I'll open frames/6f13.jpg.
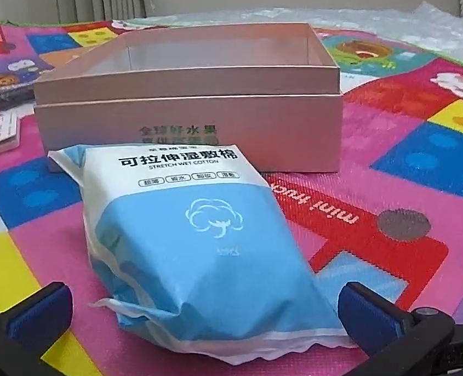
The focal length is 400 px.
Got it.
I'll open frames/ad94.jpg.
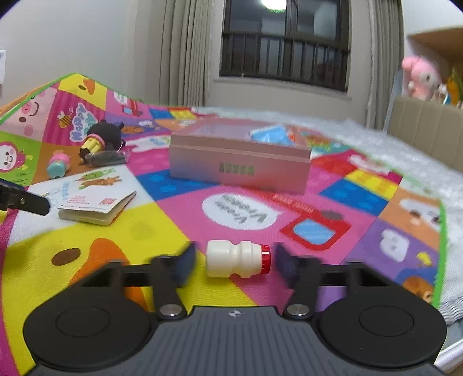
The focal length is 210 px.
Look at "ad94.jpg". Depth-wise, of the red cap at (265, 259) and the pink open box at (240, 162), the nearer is the red cap.
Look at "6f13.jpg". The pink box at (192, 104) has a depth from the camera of 238 millimeters.
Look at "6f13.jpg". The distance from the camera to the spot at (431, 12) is 1099 millimeters.
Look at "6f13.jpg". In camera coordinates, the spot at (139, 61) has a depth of 416 millimeters.
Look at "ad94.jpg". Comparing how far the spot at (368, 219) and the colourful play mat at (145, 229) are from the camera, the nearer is the colourful play mat at (145, 229).
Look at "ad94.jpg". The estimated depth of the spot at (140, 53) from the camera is 1347 millimeters.
